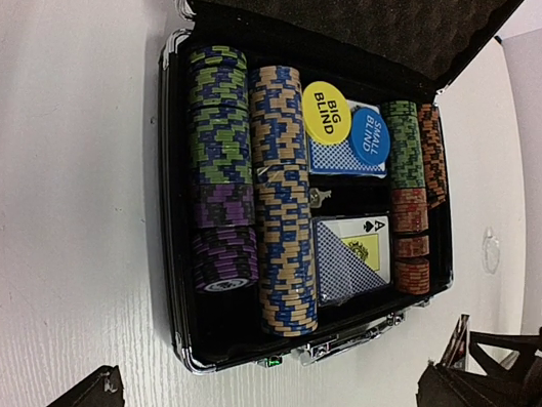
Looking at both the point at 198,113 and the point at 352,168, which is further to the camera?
the point at 352,168

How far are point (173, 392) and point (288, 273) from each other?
11.5 cm

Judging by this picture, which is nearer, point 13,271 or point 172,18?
point 13,271

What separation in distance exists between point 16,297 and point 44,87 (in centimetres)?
12.7

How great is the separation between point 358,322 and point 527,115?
730 mm

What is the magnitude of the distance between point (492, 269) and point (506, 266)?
3.33 inches

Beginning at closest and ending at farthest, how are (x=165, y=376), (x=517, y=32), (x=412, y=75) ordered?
1. (x=165, y=376)
2. (x=412, y=75)
3. (x=517, y=32)

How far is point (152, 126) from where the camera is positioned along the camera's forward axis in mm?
215

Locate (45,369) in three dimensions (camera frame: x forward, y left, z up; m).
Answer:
(0.164, 0.136, -0.099)

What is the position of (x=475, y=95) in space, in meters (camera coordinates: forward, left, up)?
(0.510, -0.351, 0.186)

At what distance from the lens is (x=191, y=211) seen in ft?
0.64

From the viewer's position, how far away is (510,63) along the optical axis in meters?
0.68

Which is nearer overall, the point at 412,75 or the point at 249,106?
the point at 249,106

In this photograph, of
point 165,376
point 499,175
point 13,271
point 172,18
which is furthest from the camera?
point 499,175

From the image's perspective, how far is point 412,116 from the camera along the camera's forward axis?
11.73 inches

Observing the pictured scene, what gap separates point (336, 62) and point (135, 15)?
0.15m

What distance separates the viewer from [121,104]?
0.20 m

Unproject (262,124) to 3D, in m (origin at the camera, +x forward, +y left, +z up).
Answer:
(0.216, 0.005, 0.050)

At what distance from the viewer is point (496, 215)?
51.6cm

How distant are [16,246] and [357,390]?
0.31 m

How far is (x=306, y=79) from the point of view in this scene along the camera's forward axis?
0.807 feet

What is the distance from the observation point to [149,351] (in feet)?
0.66

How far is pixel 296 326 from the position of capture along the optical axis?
210mm
